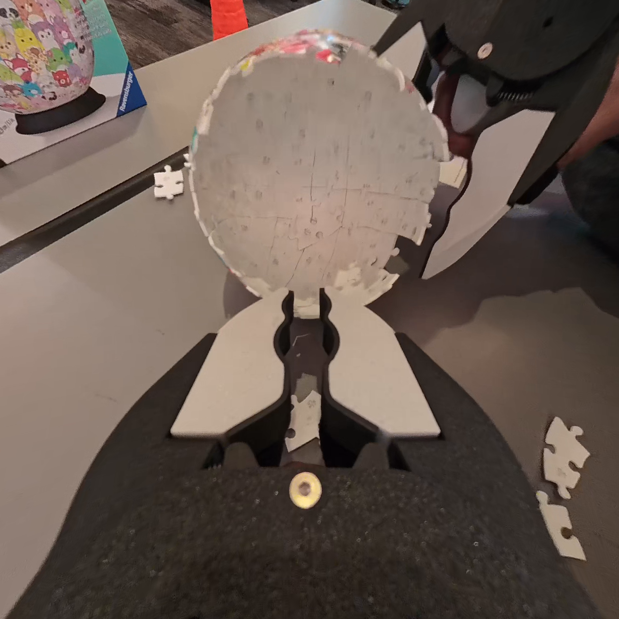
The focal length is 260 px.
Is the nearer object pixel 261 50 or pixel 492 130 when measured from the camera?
pixel 261 50

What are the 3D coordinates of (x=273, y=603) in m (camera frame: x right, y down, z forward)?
(-0.005, 0.042, 0.037)

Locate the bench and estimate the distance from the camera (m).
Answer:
(100, 301), 0.187 m

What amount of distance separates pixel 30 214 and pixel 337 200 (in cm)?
25.8

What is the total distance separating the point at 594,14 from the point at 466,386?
0.615 feet

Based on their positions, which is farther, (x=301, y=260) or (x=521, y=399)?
(x=521, y=399)

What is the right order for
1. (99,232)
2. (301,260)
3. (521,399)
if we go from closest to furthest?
(301,260) < (521,399) < (99,232)

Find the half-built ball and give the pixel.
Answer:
[315, 174]

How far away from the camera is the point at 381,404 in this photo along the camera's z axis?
0.069 meters

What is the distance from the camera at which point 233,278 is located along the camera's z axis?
0.666 ft

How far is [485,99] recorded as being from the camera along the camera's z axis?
0.479 feet

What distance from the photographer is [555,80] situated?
11.7 centimetres

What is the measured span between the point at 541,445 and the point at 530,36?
220mm

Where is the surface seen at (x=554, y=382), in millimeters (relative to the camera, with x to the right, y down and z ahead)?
(174, 52, 184)

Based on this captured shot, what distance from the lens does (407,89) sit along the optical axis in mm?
107

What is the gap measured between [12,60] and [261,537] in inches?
14.20

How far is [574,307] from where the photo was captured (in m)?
0.213

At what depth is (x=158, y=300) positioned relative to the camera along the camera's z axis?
19.0 centimetres

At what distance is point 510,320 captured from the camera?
203 millimetres
